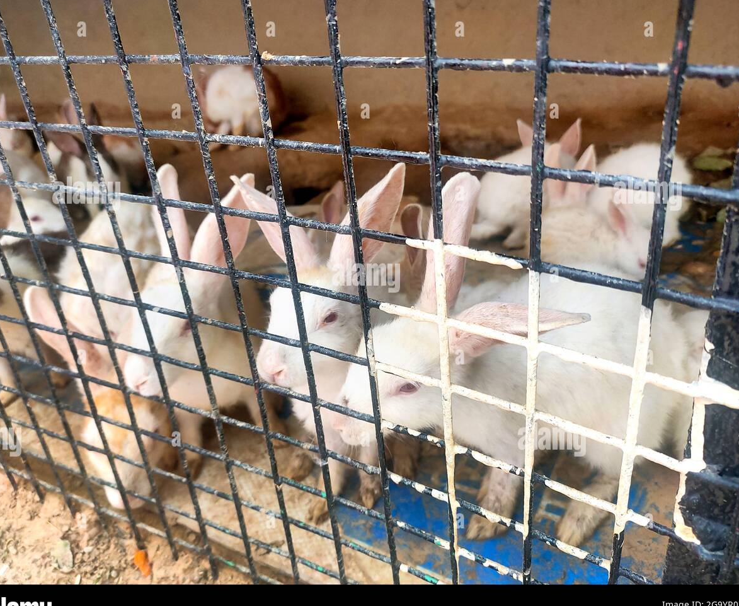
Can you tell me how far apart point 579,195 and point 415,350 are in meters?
2.09

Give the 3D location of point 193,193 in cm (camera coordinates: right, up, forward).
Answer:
(-143, 89, 493)

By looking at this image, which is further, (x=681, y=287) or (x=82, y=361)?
(x=681, y=287)

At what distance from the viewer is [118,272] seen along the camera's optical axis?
333 centimetres

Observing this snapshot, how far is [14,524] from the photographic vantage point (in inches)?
111

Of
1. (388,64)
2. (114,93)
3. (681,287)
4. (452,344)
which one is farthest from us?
(114,93)

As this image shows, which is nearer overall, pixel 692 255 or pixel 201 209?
pixel 201 209

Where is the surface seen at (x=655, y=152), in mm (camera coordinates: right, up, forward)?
(1745, 918, 3739)

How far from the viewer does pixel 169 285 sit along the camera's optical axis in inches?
111

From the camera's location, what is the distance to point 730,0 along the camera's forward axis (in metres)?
3.93

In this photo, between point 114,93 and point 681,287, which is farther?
point 114,93

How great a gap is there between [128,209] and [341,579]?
9.29 ft

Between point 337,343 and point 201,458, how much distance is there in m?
1.21

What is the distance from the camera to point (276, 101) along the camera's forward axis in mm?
5249

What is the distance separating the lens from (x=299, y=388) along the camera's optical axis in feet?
8.04

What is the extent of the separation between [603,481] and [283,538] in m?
1.35

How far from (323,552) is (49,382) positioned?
50.6 inches

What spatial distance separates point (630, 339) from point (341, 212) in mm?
1438

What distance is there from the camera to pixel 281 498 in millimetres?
1942

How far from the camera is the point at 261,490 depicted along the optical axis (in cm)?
281

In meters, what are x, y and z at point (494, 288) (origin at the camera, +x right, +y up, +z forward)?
(0.57, 0.07, 2.80)

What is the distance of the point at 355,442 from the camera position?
208 centimetres

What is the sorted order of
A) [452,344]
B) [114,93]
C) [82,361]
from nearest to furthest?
[452,344] → [82,361] → [114,93]
